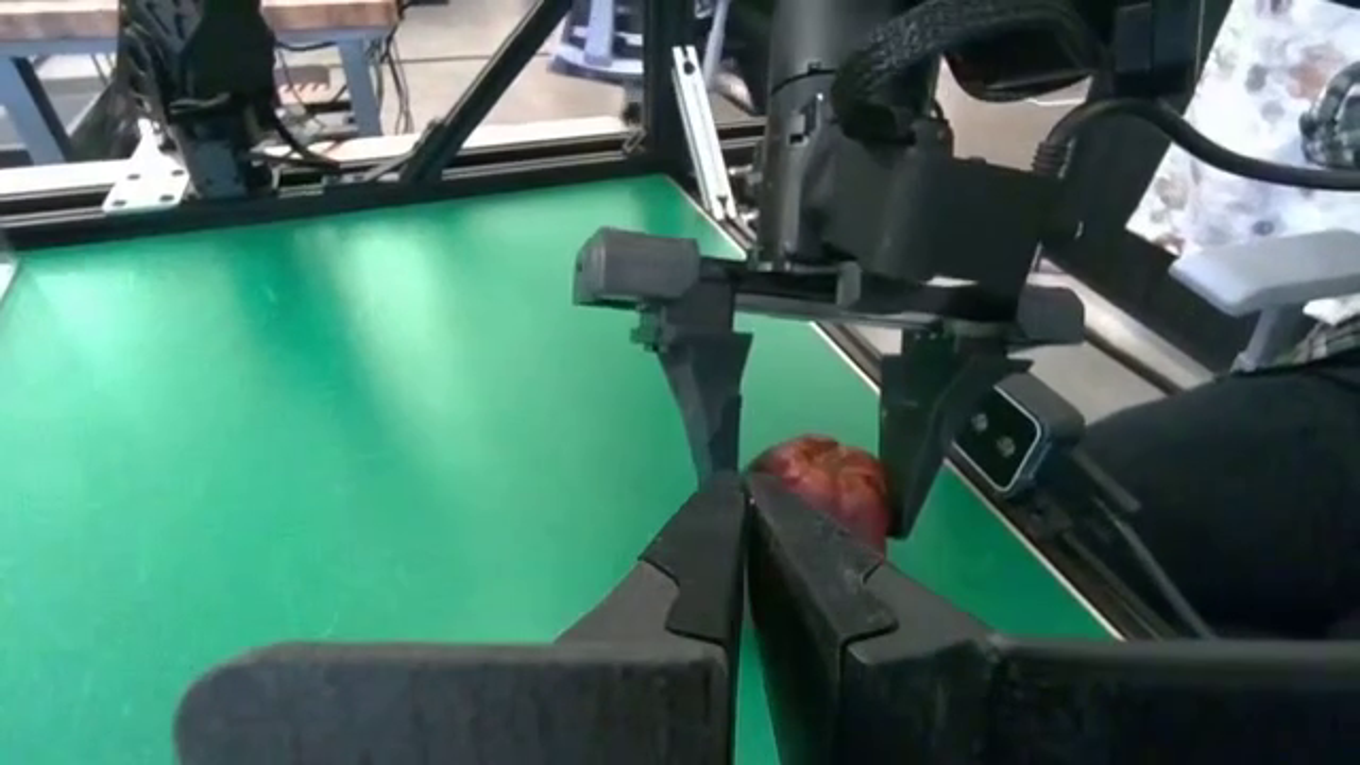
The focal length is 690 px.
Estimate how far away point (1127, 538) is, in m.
0.280
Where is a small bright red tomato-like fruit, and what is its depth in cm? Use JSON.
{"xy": [829, 470], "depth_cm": 23.9}
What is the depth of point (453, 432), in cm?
35.4
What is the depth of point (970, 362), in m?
0.237
